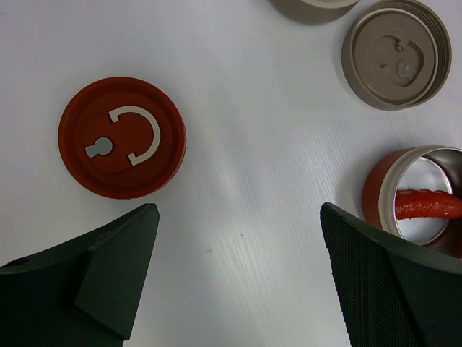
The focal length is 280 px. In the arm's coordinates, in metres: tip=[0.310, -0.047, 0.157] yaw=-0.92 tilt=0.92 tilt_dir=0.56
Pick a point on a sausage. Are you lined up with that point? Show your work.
Sausage: at (413, 204)
Going straight down, the gripper lands at: (222, 199)
Offset right in the picture ≈ 0.187 m
Offset up in the picture ≈ -0.005 m
Picture right, in the arm's axes = (cos(yaw), sin(yaw)) = (cos(-0.92), sin(-0.92)) = (0.606, -0.796)
Picture up, in the arm's axes = (-sin(yaw), cos(yaw)) = (0.796, 0.606)
Move = offset right · picture right + offset up · picture up = 0.187 · (0.606, -0.796) + (-0.005) · (0.796, 0.606) = (0.109, -0.152) m
Target = tip + move = (0.310, -0.047) + (0.109, -0.152) = (0.419, -0.199) m
Length of the move = √(0.109² + (-0.152)²) = 0.187 m
Lined up (within 0.02 m)? 0.187 ≥ 0.02, so no
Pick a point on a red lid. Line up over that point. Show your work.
Red lid: at (123, 133)
Going straight down, the gripper lands at: (222, 199)
Offset right in the picture ≈ -0.094 m
Offset up in the picture ≈ 0.063 m
Picture right, in the arm's axes = (cos(yaw), sin(yaw)) = (cos(-0.92), sin(-0.92)) = (0.606, -0.796)
Picture up, in the arm's axes = (-sin(yaw), cos(yaw)) = (0.796, 0.606)
Move = offset right · picture right + offset up · picture up = -0.094 · (0.606, -0.796) + 0.063 · (0.796, 0.606) = (-0.007, 0.113) m
Target = tip + move = (0.310, -0.047) + (-0.007, 0.113) = (0.303, 0.066) m
Length of the move = √((-0.007)² + 0.113²) = 0.113 m
Lined up already (within 0.02 m)? 0.113 ≥ 0.02, so no
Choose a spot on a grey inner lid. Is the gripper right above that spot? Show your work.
Grey inner lid: at (395, 53)
Going straight down, the gripper lands at: (222, 199)
Offset right in the picture ≈ 0.190 m
Offset up in the picture ≈ 0.157 m
Picture right, in the arm's axes = (cos(yaw), sin(yaw)) = (cos(-0.92), sin(-0.92)) = (0.606, -0.796)
Picture up, in the arm's axes = (-sin(yaw), cos(yaw)) = (0.796, 0.606)
Move = offset right · picture right + offset up · picture up = 0.190 · (0.606, -0.796) + 0.157 · (0.796, 0.606) = (0.240, -0.056) m
Target = tip + move = (0.310, -0.047) + (0.240, -0.056) = (0.550, -0.103) m
Length of the move = √(0.240² + (-0.056)²) = 0.246 m
Lined up (within 0.02 m)? 0.246 ≥ 0.02, so no
